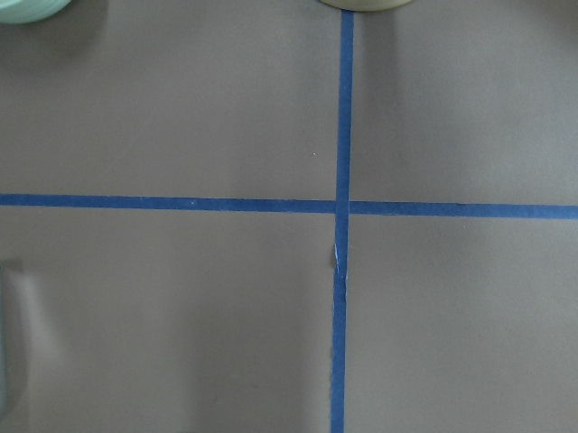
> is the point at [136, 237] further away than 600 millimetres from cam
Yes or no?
No
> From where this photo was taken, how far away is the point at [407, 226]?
The camera sees the point at [407, 226] at a depth of 317 millimetres.
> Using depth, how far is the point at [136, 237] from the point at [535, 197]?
Taking depth into account, the point at [136, 237] and the point at [535, 197] are 308 millimetres apart.
